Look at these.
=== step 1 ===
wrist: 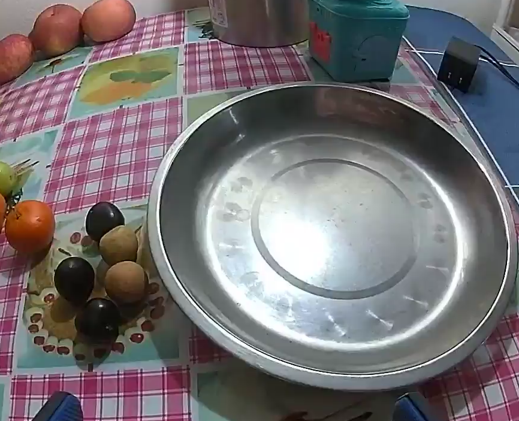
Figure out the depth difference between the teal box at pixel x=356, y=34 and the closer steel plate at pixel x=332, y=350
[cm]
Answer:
Looks like 11.4 centimetres.
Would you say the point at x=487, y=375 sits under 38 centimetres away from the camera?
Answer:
yes
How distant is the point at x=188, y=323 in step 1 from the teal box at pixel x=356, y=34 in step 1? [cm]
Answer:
About 27.8 centimetres, straight-line.
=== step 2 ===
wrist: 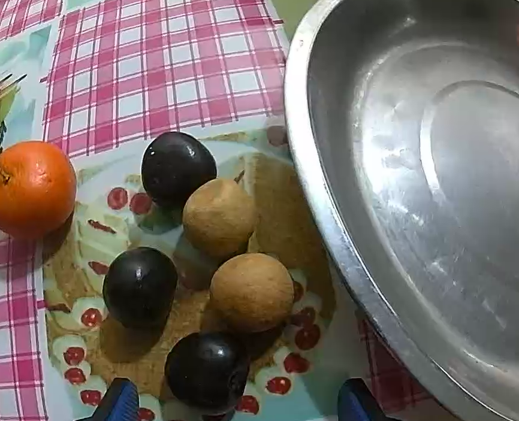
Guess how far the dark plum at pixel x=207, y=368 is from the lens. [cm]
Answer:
Around 9.9 centimetres.
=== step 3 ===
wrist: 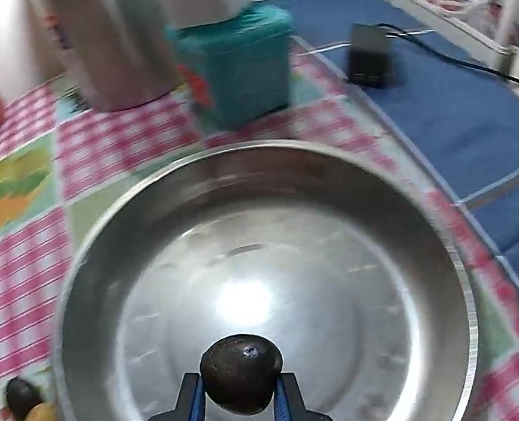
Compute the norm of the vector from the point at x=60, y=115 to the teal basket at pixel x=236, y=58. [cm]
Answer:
It comes to 22.8 centimetres.
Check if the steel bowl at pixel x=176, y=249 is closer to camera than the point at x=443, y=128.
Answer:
yes
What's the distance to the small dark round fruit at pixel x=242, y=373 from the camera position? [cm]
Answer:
That's 10.3 centimetres.
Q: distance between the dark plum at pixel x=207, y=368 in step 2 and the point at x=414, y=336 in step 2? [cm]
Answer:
It's about 6.1 centimetres.
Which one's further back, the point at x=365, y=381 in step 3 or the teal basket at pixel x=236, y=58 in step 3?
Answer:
The teal basket at pixel x=236, y=58 in step 3, it's more distant.
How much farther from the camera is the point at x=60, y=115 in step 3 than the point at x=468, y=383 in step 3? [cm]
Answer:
Something like 21.5 centimetres.
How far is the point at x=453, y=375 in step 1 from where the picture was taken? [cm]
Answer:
17.1 centimetres, roughly.
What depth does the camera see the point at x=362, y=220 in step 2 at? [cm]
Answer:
Somewhere near 12.6 centimetres.
